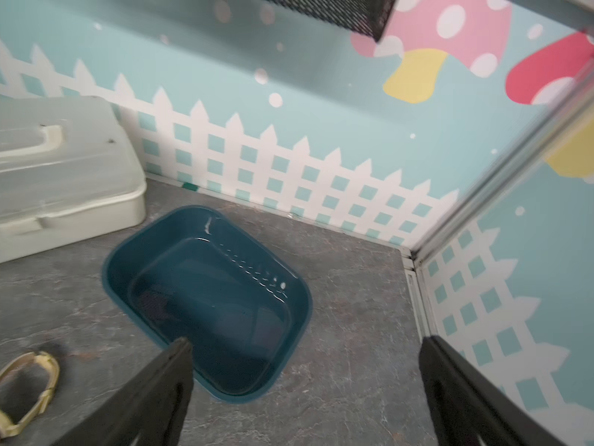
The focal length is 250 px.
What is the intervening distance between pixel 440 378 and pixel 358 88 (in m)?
0.388

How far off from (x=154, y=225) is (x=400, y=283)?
1.428ft

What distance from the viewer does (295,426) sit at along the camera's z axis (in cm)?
30.9

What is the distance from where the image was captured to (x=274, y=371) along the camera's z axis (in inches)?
11.10

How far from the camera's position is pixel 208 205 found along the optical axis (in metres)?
0.478

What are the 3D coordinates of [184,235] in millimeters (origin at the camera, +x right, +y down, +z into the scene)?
(-180, 18, 406)

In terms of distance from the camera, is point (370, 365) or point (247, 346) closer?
point (247, 346)

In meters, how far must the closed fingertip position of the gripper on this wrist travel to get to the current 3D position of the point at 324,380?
0.297

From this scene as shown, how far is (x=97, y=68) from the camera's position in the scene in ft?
1.319

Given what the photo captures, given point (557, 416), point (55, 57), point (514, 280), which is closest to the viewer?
point (557, 416)

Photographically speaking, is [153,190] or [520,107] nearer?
[520,107]

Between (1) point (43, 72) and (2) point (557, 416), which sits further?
(1) point (43, 72)

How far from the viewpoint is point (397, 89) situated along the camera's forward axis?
37.5cm

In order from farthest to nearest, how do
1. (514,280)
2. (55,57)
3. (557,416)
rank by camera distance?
(55,57), (514,280), (557,416)

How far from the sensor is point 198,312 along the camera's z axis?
1.163 ft

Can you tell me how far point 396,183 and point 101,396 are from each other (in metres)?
0.519

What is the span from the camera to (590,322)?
0.274 meters

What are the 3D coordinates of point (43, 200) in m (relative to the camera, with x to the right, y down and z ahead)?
(-0.307, -0.026, 0.311)

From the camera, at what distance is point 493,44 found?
32.3 cm

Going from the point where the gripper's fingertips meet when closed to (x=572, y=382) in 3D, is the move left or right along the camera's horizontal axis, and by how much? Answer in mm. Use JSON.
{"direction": "right", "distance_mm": 309}

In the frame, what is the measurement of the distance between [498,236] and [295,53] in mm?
431

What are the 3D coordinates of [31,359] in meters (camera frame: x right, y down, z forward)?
(-0.287, 0.138, 0.284)

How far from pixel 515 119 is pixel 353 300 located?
38.1cm

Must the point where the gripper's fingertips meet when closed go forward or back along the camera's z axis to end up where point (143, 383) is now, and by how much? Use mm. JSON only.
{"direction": "back", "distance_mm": 21}

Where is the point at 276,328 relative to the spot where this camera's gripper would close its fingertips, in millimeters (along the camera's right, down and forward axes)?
(-33, 94, 272)

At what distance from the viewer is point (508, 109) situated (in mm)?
374

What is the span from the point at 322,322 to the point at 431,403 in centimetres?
32.3
